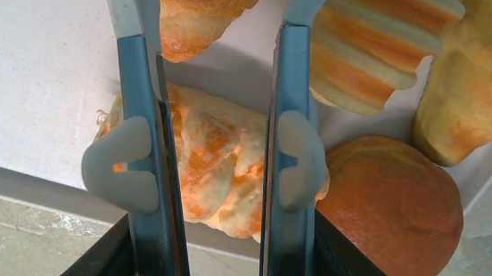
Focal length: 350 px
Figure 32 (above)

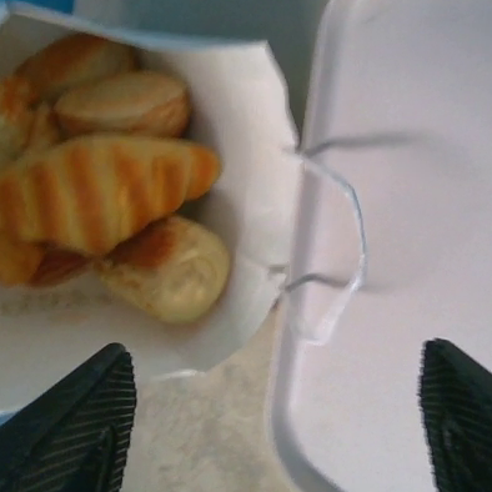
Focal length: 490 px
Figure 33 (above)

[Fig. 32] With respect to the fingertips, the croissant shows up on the right side of the frame.
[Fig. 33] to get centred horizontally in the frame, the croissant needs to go right.
